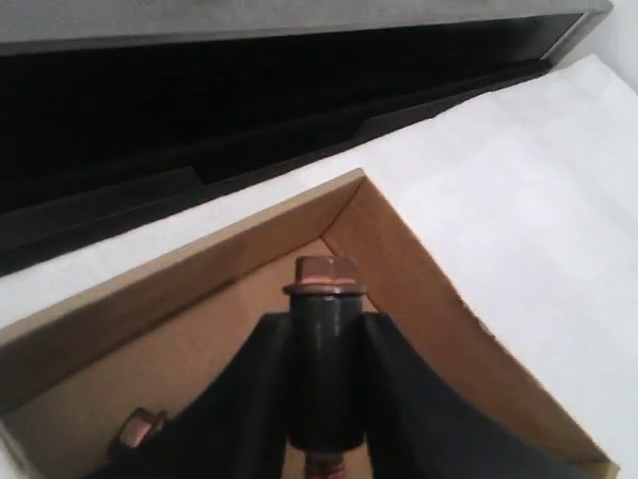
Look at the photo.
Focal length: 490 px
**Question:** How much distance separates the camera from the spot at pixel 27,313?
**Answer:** 176 millimetres.

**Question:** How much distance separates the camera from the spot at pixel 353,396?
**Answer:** 104 millimetres.

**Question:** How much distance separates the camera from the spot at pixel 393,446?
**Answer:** 79 millimetres.

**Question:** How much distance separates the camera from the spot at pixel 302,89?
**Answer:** 318 millimetres.

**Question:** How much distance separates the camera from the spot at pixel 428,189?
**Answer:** 337 millimetres.

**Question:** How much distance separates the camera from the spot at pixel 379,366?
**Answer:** 92 millimetres.

